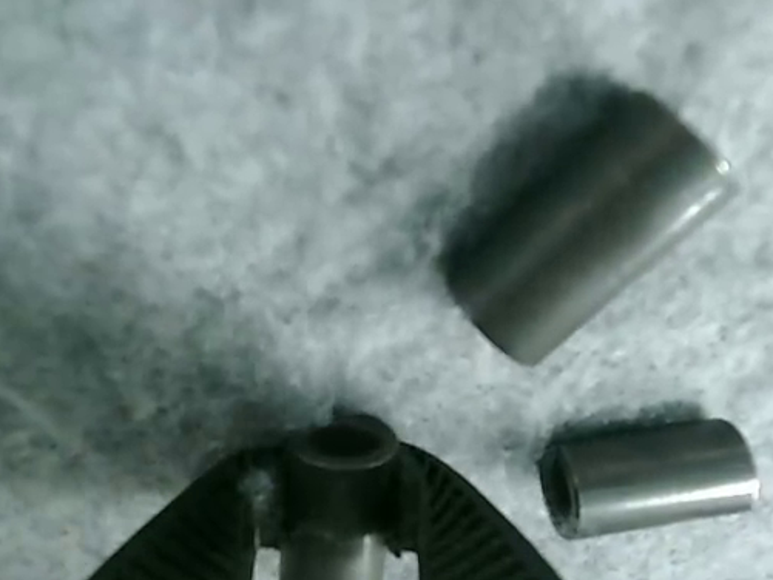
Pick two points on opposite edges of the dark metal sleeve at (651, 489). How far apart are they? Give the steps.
Physical size ≈ 1.7 cm
Opposite edges: (641, 429), (657, 525)
Apparent size = √((657 − 641)² + (525 − 429)²) = 97 px
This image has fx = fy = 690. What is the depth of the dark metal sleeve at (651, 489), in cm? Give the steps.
Distance = focal length × physical size ÷ apparent size = 690 × 1.7 ÷ 97 = 12.1 cm
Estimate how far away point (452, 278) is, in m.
0.095
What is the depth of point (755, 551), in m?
0.166
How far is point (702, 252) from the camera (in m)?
0.107
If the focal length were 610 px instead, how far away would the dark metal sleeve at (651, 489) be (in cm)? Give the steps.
Distance = focal length × physical size ÷ apparent size = 610 × 1.7 ÷ 97 = 10.7 cm
